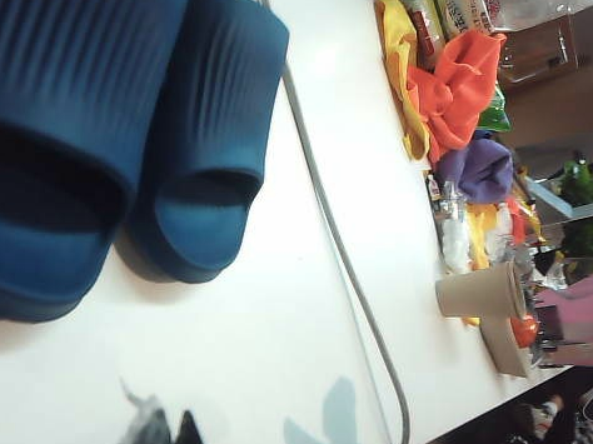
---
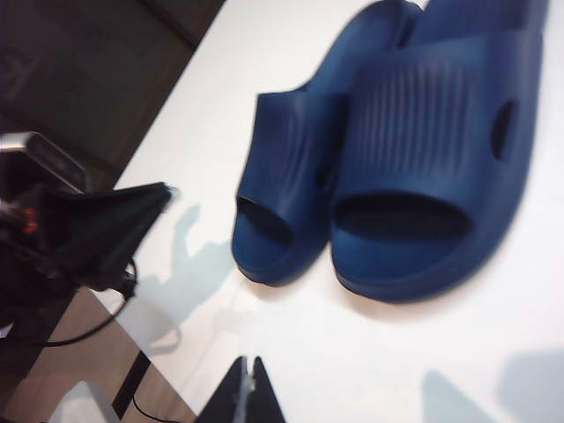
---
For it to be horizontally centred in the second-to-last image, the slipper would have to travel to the right.
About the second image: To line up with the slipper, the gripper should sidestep right.
